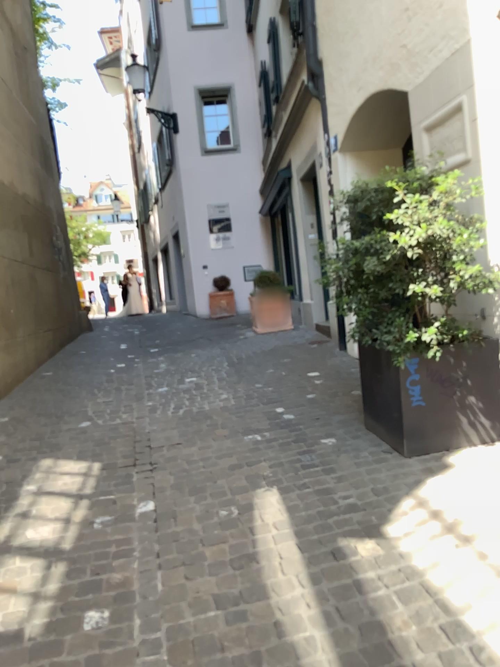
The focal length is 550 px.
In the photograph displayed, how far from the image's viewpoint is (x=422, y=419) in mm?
3086

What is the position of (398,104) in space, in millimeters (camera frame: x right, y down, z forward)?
(1199, -1848, 4445)

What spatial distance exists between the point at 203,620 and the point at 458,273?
1.97 meters

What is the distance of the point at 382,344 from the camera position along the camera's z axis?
3.18 metres

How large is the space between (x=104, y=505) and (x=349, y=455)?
1400 mm

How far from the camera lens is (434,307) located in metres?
2.91

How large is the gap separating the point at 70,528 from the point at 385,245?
2150 millimetres

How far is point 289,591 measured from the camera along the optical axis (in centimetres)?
206

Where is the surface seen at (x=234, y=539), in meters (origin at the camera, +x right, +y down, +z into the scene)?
(-0.07, 0.93, 2.46)

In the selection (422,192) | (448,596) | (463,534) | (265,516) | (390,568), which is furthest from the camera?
(422,192)

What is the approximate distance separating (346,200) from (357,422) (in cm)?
150

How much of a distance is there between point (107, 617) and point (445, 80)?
3.49 meters

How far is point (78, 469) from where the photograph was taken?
3.39 metres

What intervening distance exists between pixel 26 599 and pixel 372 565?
1362mm

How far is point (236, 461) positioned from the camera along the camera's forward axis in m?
3.35

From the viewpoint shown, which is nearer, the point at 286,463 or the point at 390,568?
the point at 390,568

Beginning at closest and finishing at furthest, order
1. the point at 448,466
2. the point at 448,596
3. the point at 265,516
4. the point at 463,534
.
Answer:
the point at 448,596 → the point at 463,534 → the point at 265,516 → the point at 448,466

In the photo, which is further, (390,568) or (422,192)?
(422,192)

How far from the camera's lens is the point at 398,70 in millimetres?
4043

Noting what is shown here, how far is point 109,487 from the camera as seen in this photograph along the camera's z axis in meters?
3.11

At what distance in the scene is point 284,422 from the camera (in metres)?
3.97

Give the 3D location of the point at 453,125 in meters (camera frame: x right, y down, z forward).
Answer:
(1.27, -1.30, 3.44)

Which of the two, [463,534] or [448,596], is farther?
[463,534]
